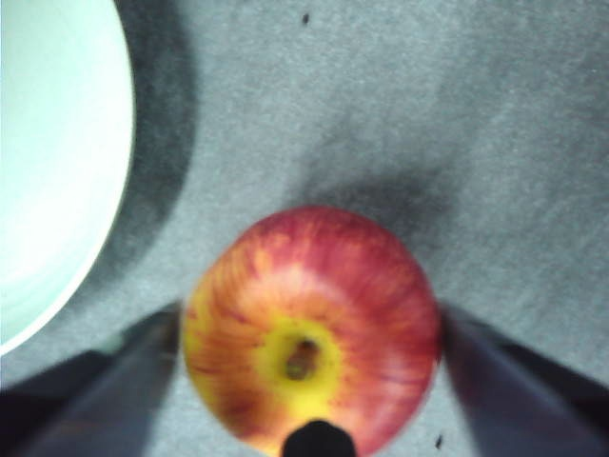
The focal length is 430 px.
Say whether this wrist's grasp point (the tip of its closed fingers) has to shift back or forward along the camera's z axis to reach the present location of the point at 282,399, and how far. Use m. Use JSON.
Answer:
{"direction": "back", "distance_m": 0.027}

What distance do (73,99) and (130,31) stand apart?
0.117 feet

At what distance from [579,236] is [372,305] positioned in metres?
0.099

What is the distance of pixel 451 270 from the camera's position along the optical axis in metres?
0.159

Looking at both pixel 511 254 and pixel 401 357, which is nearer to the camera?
pixel 401 357

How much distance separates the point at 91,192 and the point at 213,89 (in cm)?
6.2

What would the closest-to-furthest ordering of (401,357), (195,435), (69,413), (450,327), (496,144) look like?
1. (69,413)
2. (401,357)
3. (450,327)
4. (496,144)
5. (195,435)

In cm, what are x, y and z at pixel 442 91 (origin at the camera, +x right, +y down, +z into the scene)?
(4.8, -4.9, 15.7)

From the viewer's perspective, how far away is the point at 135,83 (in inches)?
6.84

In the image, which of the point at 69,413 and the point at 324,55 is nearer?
the point at 69,413

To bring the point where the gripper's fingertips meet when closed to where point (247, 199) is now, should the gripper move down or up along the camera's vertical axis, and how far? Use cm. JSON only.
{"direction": "up", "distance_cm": 3.7}

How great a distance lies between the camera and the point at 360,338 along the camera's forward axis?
99 mm

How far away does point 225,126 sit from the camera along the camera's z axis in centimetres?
16.9

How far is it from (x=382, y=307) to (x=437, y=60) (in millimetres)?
103

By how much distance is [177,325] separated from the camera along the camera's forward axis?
12.3 cm

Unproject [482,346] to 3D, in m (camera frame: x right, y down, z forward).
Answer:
(0.041, 0.029, 0.105)

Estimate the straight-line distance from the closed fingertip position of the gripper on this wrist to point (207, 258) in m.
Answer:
0.058

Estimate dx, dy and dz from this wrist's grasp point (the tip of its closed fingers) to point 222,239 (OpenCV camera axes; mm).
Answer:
(-36, -21, 37)

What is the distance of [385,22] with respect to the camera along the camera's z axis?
15.9 centimetres

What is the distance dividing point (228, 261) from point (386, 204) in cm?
7.5

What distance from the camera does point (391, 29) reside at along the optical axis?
0.521ft

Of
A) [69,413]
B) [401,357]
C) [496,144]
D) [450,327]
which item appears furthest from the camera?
[496,144]

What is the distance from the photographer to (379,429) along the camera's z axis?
0.104m

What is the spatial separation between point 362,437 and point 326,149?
0.100m

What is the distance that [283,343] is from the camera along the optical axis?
106 millimetres

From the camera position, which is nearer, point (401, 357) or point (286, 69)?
point (401, 357)

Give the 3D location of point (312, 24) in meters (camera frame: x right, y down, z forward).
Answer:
(0.000, -0.077, 0.163)
